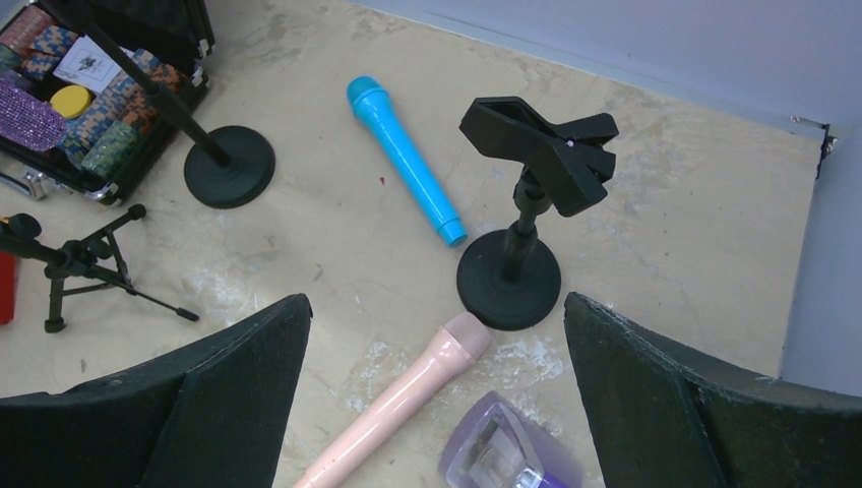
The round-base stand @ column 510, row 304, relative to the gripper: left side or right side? Right, judging by the image.
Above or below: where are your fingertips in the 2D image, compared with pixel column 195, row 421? The fingertips appear above pixel column 195, row 421 in the 2D image.
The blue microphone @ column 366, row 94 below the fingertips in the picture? No.
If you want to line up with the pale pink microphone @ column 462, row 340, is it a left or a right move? right
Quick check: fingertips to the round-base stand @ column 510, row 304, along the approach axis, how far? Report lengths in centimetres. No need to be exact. Approx. 19 centimetres.
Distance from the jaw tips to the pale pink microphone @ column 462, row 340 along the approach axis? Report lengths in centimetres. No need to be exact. 14 centimetres along the approach axis.
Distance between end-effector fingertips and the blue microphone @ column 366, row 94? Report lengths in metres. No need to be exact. 0.43 metres from the fingertips.
